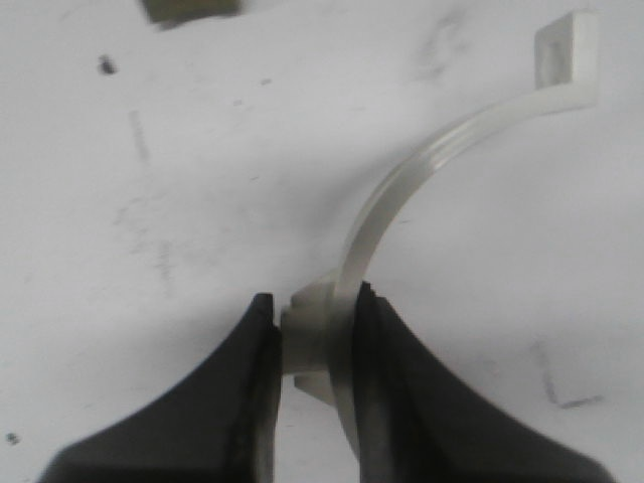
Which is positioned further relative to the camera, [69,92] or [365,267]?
[69,92]

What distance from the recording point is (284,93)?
192 millimetres

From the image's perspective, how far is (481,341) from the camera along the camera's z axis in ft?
0.633

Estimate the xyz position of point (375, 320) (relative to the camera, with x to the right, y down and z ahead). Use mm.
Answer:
(12, 23, 114)

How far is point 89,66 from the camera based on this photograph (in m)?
0.191

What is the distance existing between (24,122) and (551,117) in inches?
8.01

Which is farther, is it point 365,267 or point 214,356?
point 365,267

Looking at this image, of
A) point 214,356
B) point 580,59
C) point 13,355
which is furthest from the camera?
point 13,355

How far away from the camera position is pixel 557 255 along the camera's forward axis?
19.3cm

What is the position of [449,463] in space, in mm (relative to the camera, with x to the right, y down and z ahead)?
(15, 30, 61)

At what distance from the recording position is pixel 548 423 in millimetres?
193

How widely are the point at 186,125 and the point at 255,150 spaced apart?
0.028 meters

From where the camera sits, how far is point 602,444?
193mm

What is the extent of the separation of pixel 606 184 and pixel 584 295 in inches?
1.73

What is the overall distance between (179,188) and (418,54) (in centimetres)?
10.6

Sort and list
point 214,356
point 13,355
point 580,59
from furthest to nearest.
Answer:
1. point 13,355
2. point 580,59
3. point 214,356

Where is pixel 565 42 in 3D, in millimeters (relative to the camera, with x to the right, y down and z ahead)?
(65, -47, 133)

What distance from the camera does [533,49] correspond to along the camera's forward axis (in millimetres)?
193

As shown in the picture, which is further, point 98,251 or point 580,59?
point 98,251

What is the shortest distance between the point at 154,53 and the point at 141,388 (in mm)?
129

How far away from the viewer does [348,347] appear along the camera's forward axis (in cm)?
13.3

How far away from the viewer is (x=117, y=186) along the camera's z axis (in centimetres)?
19.1

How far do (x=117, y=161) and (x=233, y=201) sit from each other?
0.047m
